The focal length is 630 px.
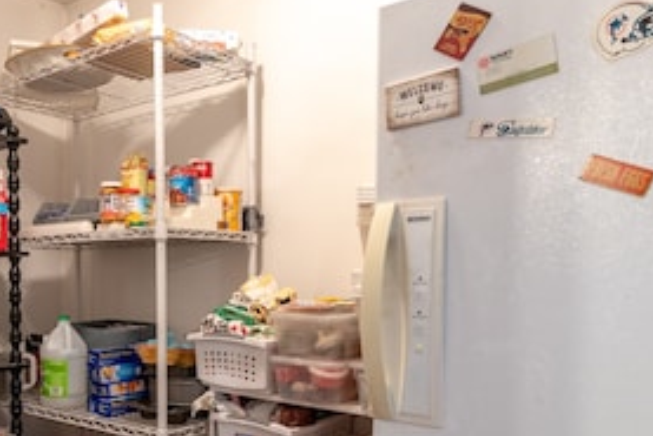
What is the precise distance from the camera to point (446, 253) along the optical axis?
97cm

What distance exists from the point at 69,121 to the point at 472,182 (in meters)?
2.08

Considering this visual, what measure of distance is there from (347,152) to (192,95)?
664mm

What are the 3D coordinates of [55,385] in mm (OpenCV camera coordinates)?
(-862, 527, 1834)

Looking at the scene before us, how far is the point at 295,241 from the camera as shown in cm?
198

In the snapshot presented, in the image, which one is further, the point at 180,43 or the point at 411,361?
the point at 180,43

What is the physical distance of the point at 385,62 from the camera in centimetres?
106

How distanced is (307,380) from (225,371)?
229mm

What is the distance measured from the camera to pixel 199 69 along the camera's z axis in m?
2.16

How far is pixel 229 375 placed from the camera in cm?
160

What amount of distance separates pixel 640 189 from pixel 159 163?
1.17 metres

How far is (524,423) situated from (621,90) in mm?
419

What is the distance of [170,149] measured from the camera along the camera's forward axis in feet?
7.49

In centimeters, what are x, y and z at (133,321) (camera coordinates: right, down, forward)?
(-73, 39, 227)

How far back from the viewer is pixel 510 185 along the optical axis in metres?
0.94

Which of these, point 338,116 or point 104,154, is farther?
point 104,154

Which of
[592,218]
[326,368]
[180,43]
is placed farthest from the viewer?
[180,43]

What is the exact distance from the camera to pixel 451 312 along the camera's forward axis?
3.14 ft

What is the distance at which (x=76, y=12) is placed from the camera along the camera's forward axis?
8.62 feet

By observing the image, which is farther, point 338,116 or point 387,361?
point 338,116

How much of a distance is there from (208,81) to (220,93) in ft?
0.19

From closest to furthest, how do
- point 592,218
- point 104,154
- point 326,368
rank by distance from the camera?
1. point 592,218
2. point 326,368
3. point 104,154

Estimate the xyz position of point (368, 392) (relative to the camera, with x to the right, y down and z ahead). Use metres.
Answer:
(0.06, 0.26, 0.95)
